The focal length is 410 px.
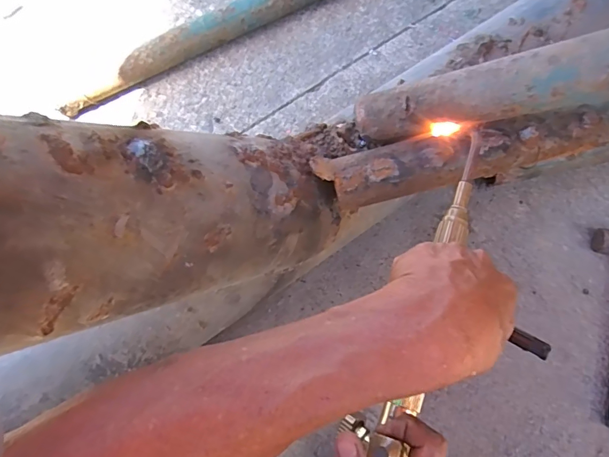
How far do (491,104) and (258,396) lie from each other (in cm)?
35.1

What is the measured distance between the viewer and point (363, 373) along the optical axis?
8.17 inches

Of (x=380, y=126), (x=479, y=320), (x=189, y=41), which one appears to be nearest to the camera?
(x=479, y=320)

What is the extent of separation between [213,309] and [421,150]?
0.303m

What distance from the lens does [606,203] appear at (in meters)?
0.636

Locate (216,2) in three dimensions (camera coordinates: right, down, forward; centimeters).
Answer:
(-17.8, -46.3, 83.7)

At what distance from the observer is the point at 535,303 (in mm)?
592

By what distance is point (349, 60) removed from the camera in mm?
770

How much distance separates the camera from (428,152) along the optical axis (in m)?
0.430

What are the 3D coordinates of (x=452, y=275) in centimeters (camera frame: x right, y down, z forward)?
(8.8, 2.7, 24.1)

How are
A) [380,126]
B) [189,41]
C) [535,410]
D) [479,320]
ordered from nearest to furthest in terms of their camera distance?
[479,320], [380,126], [535,410], [189,41]

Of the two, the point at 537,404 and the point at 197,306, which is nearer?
the point at 197,306

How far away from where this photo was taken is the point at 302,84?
2.487 feet

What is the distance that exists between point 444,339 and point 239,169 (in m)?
0.242

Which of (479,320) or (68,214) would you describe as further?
(68,214)

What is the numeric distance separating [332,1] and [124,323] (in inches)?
27.99

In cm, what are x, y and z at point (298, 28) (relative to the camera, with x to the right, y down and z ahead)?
(-1.0, -39.7, 80.3)

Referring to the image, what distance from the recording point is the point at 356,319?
0.227m

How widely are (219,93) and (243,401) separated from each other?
666 millimetres

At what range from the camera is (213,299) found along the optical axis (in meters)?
0.501

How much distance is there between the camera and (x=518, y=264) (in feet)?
2.024

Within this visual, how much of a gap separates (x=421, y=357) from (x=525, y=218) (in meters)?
0.527

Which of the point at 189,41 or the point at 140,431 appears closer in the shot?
the point at 140,431
